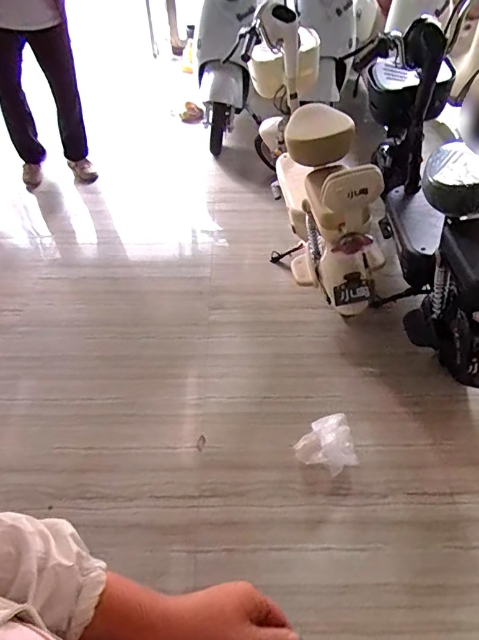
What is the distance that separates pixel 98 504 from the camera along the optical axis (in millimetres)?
1315

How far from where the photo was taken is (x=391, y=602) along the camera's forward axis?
3.827 ft

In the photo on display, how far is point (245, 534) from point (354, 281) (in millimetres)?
894

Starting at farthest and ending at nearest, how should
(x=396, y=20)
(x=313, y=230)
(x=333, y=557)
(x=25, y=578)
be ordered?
(x=396, y=20) → (x=313, y=230) → (x=333, y=557) → (x=25, y=578)

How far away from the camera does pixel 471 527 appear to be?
4.198ft

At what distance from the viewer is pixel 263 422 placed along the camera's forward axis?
1510mm

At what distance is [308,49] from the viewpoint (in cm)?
185.4

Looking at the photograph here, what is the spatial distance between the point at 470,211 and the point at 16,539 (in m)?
1.39

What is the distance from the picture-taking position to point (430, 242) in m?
1.62

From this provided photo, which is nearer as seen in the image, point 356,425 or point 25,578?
point 25,578

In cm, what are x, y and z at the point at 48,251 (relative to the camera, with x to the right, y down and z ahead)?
(-99.9, -35.7, 229.5)

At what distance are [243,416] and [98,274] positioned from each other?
3.112ft

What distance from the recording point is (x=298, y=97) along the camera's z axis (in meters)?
1.99

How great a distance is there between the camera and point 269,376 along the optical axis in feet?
5.38

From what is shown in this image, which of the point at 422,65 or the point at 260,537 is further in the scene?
the point at 422,65

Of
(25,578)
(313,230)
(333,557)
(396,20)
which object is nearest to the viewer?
(25,578)

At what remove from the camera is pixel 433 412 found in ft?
5.05

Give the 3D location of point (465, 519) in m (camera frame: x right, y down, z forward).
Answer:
(0.672, 0.592, 1.295)

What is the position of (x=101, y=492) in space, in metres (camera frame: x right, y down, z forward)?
(-0.418, 0.523, 1.335)

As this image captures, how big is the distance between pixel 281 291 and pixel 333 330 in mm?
267

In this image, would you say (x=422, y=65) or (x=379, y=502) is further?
(x=422, y=65)

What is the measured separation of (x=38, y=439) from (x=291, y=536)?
0.86 meters

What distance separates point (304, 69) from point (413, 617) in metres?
2.03
